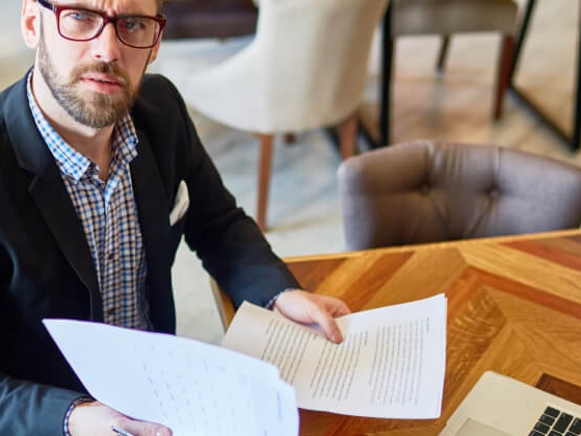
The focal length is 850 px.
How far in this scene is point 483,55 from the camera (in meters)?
4.32

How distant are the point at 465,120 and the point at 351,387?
8.95 ft

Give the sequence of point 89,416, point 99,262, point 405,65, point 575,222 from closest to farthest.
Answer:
point 89,416 → point 99,262 → point 575,222 → point 405,65

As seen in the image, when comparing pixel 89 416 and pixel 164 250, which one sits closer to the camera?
pixel 89 416

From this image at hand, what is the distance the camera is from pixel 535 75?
4134 millimetres

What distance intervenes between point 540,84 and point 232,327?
312 cm

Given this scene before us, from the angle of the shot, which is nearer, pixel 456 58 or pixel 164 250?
pixel 164 250

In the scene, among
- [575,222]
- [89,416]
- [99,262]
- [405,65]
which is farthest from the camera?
[405,65]

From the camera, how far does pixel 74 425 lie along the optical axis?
1.19m

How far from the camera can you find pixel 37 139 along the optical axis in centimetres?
127

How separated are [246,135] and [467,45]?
1489 mm

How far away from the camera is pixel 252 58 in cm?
266

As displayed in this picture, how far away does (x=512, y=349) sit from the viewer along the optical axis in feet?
4.33

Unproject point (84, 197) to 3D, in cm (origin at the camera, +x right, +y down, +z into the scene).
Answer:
(-33, -3, 135)

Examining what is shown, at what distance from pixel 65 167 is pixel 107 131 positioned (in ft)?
0.32

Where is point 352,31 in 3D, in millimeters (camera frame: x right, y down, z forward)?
(191, -575, 2656)

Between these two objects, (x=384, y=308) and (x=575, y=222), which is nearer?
(x=384, y=308)

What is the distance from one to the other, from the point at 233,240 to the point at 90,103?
0.40m

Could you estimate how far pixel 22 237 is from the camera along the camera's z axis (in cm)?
124

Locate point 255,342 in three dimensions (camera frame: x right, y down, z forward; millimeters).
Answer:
(-53, 187, 1271)

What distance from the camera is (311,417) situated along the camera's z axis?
3.84 feet

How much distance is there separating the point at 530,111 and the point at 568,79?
400mm

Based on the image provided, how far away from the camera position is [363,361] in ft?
4.07
